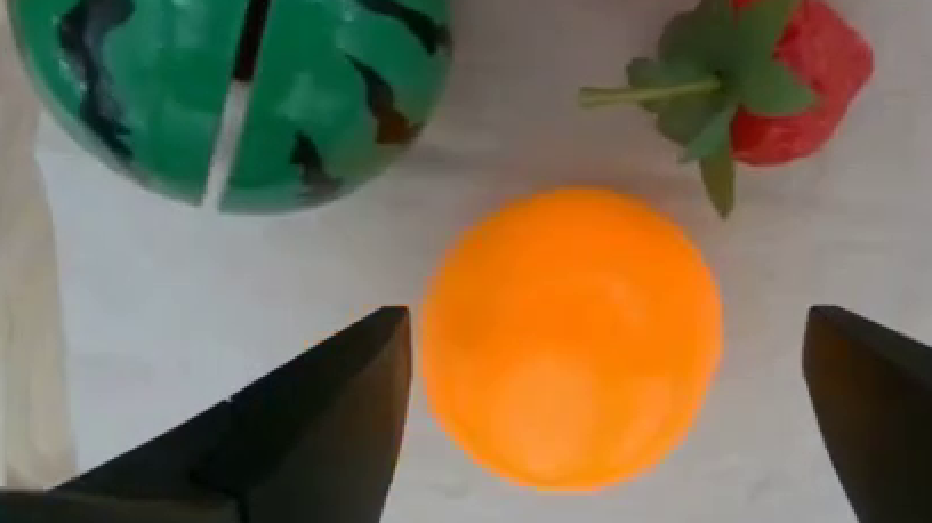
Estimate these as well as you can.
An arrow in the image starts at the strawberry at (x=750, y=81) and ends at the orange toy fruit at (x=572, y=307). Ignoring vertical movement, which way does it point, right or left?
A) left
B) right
A
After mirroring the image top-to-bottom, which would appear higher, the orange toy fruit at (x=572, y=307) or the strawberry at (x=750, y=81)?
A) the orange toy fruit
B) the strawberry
A
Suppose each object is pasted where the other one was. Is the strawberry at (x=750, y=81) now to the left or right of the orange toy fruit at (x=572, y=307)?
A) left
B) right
A
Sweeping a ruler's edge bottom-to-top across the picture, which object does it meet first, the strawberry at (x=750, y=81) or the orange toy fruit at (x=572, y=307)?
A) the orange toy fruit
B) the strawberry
A
